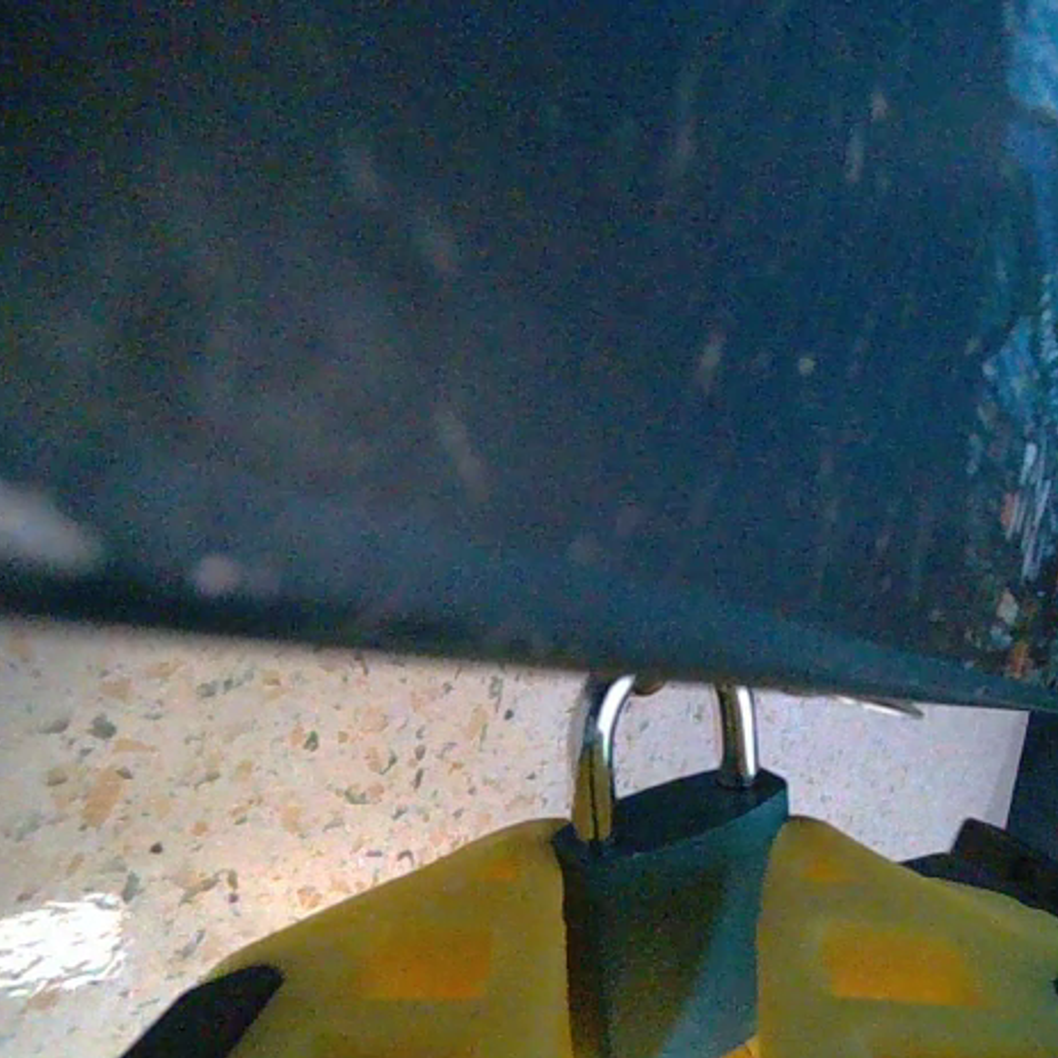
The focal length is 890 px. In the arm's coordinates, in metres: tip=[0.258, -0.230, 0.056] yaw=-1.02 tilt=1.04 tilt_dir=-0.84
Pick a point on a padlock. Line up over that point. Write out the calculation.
Padlock: pixel (661, 862)
Spot straight below the gripper: (361, 752)
Gap right in the picture: about -0.009 m (measured in the arm's xy plane; from this camera angle, the point appears right of the landing spot)
Gap up in the picture: about 0.010 m (measured in the arm's xy plane; from this camera angle, the point appears below the landing spot)
Picture right, in the arm's axes = (cos(yaw), sin(yaw)) = (cos(-1.02), sin(-1.02)) = (0.523, -0.852)
Picture up, in the arm's axes = (-sin(yaw), cos(yaw)) = (0.852, 0.523)
Move = gap right * picture right + gap up * picture up = -0.009 * (0.523, -0.852) + 0.010 * (0.852, 0.523) = (0.004, 0.013) m
New position = tip + move = (0.258, -0.230) + (0.004, 0.013) = (0.262, -0.217) m
Length of the move = sqrt(0.004^2 + 0.013^2) = 0.014 m
Lined up to begin with (within 0.02 m)? 0.014 < 0.02, so yes
